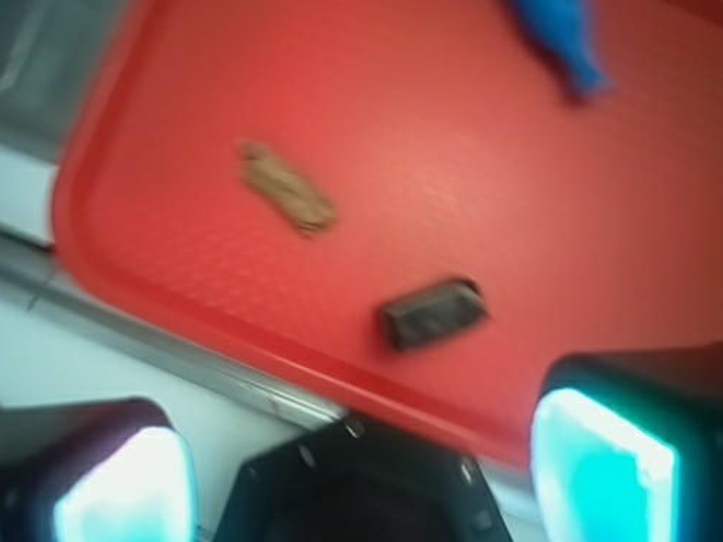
Question: Do you have the wood chip in sight? Yes or no?
Answer: yes

Question: Tell me the distance between the camera and the spot at (x=177, y=273). Give it in meters. Just the number.
Answer: 0.254

Question: Point to the small black rectangular block, then give the depth in meters. (Use "can't see it" if it's out of view.)
Answer: (x=432, y=313), 0.225 m

Question: Please give distance of the spot at (x=489, y=65) from the spot at (x=48, y=328). Give it in meters. Just the number.
Answer: 0.281

